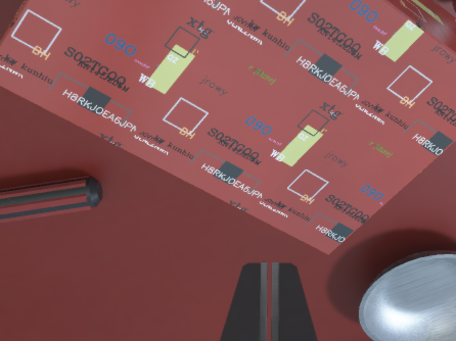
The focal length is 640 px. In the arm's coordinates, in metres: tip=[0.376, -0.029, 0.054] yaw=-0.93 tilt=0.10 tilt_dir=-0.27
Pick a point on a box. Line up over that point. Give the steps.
Box: at (243, 46)
Spot straight below the gripper: (249, 39)
Offset right in the image ≈ -0.002 m
Offset up in the image ≈ -0.003 m
Image right, in the arm's axes = (cos(yaw), sin(yaw)) = (cos(-0.93), sin(-0.93)) = (0.598, -0.802)
Image up, in the arm's axes = (-sin(yaw), cos(yaw)) = (0.802, 0.598)
Move = offset right × image right + offset up × image up = -0.002 × (0.598, -0.802) + (-0.003) × (0.802, 0.598) = (-0.004, 0.000) m
New position = tip + move = (0.376, -0.029) + (-0.004, 0.000) = (0.372, -0.029) m
Distance to move = √((-0.004)² + 0.000²) = 0.004 m
Already lined up (within 0.02 m)? 0.004 < 0.02, so yes
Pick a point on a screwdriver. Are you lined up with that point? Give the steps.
Screwdriver: at (5, 204)
Spot straight below the gripper: (249, 39)
Offset right in the image ≈ -0.128 m
Offset up in the image ≈ -0.123 m
Image right, in the arm's axes = (cos(yaw), sin(yaw)) = (cos(-0.93), sin(-0.93)) = (0.598, -0.802)
Image up, in the arm's axes = (-sin(yaw), cos(yaw)) = (0.802, 0.598)
Move = offset right × image right + offset up × image up = -0.128 × (0.598, -0.802) + (-0.123) × (0.802, 0.598) = (-0.175, 0.029) m
New position = tip + move = (0.376, -0.029) + (-0.175, 0.029) = (0.201, 0.000) m
Distance to move = √((-0.175)² + 0.029²) = 0.177 m
Lined up (within 0.02 m)? 0.177 ≥ 0.02, so no
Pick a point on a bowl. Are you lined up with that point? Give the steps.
Bowl: at (430, 300)
Spot straight below the gripper: (249, 39)
Offset right in the image ≈ 0.121 m
Offset up in the image ≈ -0.235 m
Image right, in the arm's axes = (cos(yaw), sin(yaw)) = (cos(-0.93), sin(-0.93)) = (0.598, -0.802)
Image up, in the arm's axes = (-sin(yaw), cos(yaw)) = (0.802, 0.598)
Move = offset right × image right + offset up × image up = 0.121 × (0.598, -0.802) + (-0.235) × (0.802, 0.598) = (-0.116, -0.238) m
New position = tip + move = (0.376, -0.029) + (-0.116, -0.238) = (0.260, -0.267) m
Distance to move = √((-0.116)² + (-0.238)²) = 0.265 m
Lined up (within 0.02 m)? 0.265 ≥ 0.02, so no
